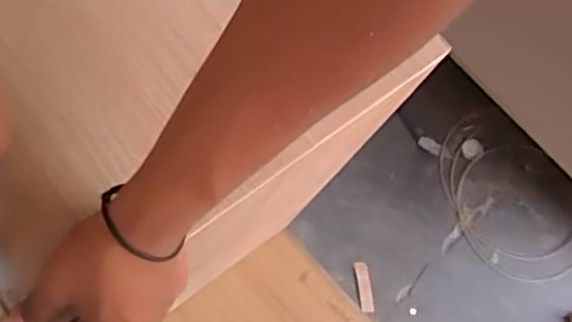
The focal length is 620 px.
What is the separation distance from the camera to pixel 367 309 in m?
1.194

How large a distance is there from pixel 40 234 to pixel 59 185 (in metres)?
0.035

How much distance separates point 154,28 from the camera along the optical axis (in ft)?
1.437

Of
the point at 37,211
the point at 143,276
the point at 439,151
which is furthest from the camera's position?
the point at 439,151

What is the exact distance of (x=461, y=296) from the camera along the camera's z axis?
4.050ft

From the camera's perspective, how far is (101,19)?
430 millimetres

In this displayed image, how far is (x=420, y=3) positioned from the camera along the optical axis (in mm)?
244

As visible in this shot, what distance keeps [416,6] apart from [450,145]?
110.2 cm

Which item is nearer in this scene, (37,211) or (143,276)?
(143,276)

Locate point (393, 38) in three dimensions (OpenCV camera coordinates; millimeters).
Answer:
(41, -49, 255)

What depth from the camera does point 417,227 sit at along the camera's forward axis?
125.5cm

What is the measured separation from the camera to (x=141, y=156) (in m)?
0.410

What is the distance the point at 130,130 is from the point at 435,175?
0.958 m

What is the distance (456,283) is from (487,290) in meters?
0.059

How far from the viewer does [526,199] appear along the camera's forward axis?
4.242 ft

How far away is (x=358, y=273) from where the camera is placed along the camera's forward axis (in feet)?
3.966

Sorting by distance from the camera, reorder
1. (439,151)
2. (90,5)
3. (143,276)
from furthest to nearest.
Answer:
(439,151)
(90,5)
(143,276)

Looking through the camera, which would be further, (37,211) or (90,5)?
(90,5)

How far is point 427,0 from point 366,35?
0.026 m

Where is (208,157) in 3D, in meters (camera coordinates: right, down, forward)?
(-0.038, -0.002, 0.297)

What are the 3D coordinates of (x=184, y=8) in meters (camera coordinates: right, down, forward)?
(-0.075, -0.114, 0.450)

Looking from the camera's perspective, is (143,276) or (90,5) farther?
(90,5)

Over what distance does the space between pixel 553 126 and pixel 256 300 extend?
2.670 ft
